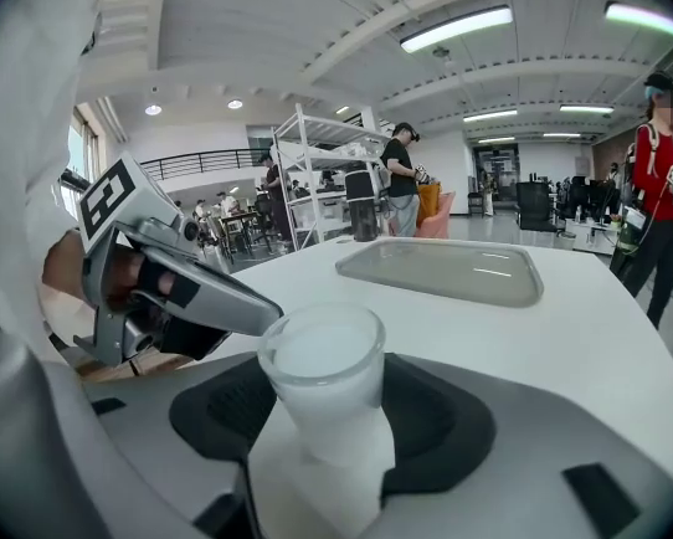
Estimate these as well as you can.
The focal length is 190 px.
From the camera, how far is the point at x=446, y=271?

approximately 0.31 meters

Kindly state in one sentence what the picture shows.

The picture shows a close view from a gripper holding a translucent vessel beside a white table in a large, busy indoor workspace.

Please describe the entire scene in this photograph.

A gripper in the foreground holds a translucent cup near a white table with a shallow grey tray on it, while a second gripper device with a black-and-white marker is visible to the left. Behind the table is a large indoor workspace with a white shelving unit, office chairs and several people. Bright lights hang from the white ceiling.

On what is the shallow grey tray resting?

The white table

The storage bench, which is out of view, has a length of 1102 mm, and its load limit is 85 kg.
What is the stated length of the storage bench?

The stated length of the storage bench is 1102 mm.

Camera distance of the surface at x=365, y=155?

approximately 2.51 meters

